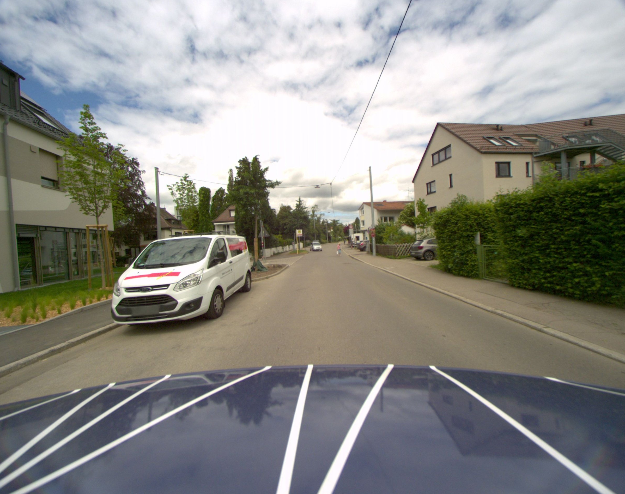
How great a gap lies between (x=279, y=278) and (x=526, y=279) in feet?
28.8

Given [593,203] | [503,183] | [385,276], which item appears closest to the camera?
[593,203]

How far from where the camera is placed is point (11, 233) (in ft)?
30.1

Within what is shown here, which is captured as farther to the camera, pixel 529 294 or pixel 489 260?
pixel 489 260

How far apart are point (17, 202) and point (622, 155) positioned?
40.9 m

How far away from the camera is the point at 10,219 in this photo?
9.12 metres

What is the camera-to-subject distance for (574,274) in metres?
5.02

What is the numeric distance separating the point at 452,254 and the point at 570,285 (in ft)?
13.8

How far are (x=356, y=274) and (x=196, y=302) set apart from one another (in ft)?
29.9

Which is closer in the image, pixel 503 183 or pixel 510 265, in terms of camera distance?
pixel 510 265

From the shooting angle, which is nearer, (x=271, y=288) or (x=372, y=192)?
(x=271, y=288)

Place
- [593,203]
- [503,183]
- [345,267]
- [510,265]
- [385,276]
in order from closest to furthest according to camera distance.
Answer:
[593,203] < [510,265] < [385,276] < [345,267] < [503,183]

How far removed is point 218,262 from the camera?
5415mm

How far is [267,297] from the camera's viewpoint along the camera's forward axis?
7694 millimetres

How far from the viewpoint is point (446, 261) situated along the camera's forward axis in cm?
987

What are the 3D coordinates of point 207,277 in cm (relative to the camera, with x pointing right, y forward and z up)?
(-228, 512, -65)

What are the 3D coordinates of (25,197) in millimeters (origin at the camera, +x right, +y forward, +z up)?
(-12046, 9863, 2090)

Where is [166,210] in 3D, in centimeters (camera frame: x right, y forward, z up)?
(-3207, 5174, 808)

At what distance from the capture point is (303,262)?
2112cm

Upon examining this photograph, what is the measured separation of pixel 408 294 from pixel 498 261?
3.65 metres

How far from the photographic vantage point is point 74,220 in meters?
12.1

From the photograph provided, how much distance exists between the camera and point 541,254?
18.7 ft

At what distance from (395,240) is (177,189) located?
1665 centimetres
